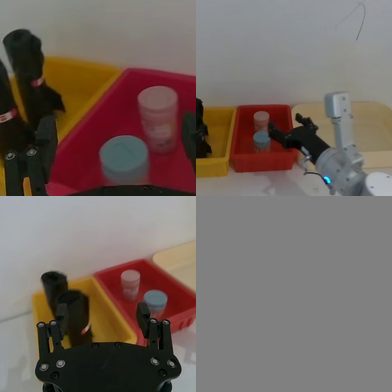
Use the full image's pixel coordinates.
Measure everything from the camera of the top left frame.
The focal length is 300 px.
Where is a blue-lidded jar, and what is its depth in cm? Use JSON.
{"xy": [122, 156], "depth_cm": 30.4}
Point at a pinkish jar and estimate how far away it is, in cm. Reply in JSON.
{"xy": [158, 117], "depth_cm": 37.0}
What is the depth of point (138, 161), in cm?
29.5
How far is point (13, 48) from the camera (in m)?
0.405
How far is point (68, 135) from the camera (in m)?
0.362
